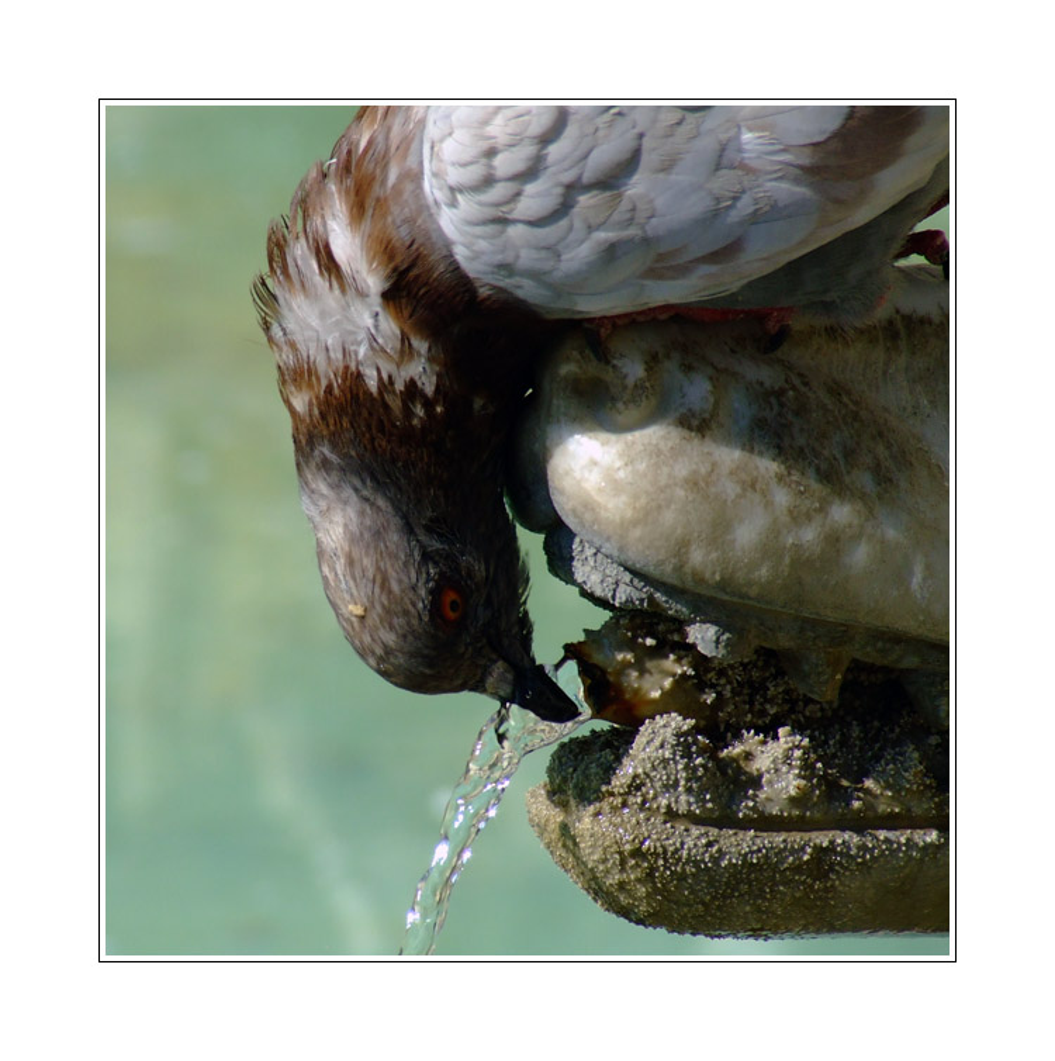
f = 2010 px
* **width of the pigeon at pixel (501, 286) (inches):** 4.8
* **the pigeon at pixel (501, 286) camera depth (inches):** 14.9
